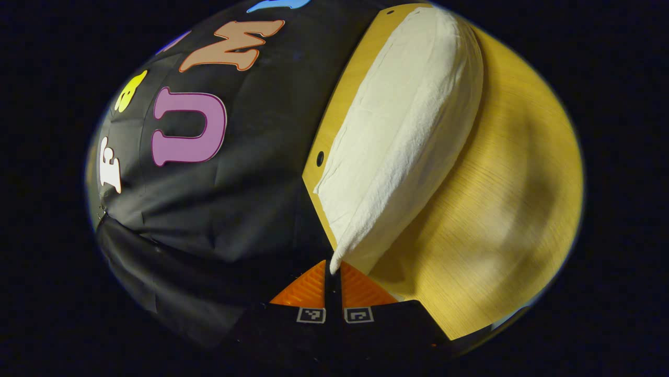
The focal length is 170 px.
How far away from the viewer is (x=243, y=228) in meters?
0.565

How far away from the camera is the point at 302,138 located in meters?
0.561

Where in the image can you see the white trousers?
[403, 141]

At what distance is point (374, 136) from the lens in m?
0.296

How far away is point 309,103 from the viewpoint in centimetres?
49.5

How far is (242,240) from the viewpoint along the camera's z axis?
0.567 meters

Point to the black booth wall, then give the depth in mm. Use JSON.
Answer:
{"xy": [235, 183], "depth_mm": 515}

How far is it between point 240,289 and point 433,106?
707 mm

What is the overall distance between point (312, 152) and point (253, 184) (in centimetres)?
25.0

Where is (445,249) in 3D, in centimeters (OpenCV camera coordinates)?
(12.8, 7.5, 15.2)

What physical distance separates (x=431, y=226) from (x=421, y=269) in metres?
0.066

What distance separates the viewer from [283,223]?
641 millimetres

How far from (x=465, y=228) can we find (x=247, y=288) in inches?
25.71

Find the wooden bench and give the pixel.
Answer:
(511, 210)

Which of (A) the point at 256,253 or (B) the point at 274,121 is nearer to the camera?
(B) the point at 274,121

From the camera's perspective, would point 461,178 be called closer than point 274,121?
Yes

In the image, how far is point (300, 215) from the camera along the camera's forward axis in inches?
26.23

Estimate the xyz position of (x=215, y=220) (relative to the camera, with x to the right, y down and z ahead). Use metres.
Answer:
(-0.443, 0.119, 0.506)

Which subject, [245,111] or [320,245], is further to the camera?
[320,245]

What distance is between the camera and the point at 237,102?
0.381 metres
